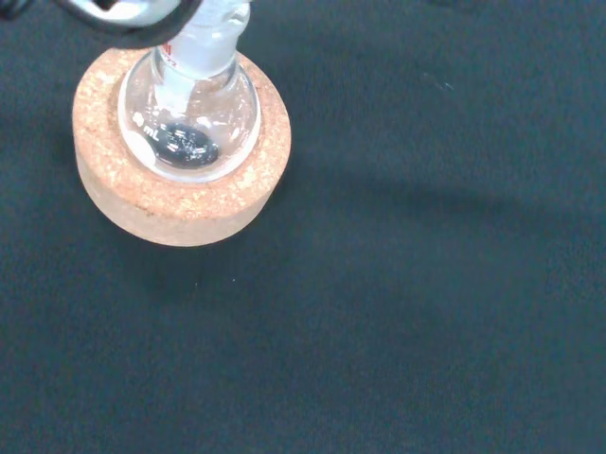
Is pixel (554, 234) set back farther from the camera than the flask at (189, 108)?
Yes
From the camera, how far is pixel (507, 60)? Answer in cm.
Around 31.9 cm.
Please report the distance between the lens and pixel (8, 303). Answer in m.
Around 0.200 m.
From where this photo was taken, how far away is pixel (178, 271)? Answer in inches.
Maybe 8.7 in.
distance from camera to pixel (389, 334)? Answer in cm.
Roughly 23.9 cm.
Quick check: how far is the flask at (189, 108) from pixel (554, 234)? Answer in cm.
Looks like 19.0 cm.
